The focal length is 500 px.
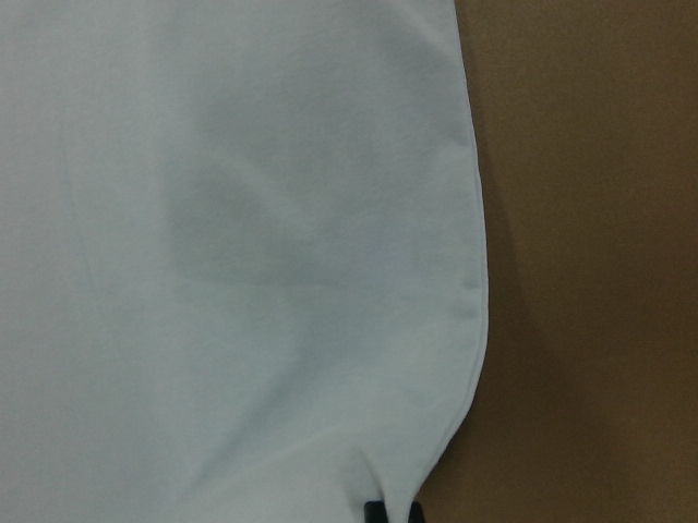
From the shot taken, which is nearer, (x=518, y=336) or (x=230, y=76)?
(x=518, y=336)

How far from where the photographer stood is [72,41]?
24.5cm

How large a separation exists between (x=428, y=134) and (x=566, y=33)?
67 millimetres

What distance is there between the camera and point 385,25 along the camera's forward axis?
8.45 inches

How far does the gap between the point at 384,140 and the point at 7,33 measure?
204mm

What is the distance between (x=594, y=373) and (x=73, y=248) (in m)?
0.24

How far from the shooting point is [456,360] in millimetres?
200

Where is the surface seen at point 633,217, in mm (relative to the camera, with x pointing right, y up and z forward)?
(109, 16, 195)

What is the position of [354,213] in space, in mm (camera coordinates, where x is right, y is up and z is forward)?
(2, 20, 214)

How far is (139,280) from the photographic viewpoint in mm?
234

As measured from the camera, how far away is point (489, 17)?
208 mm

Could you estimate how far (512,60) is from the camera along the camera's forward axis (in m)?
0.21

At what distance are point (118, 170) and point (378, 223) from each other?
0.13m

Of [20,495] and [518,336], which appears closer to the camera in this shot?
[518,336]

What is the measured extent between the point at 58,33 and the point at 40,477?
0.22 meters

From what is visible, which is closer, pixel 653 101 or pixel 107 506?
pixel 653 101

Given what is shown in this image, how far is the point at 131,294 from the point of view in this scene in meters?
0.23

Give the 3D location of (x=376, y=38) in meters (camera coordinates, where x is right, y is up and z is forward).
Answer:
(0.011, 0.095, 0.215)

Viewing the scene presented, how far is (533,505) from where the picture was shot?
0.20 meters

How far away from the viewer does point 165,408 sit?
0.23m

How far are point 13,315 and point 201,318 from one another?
0.10 m
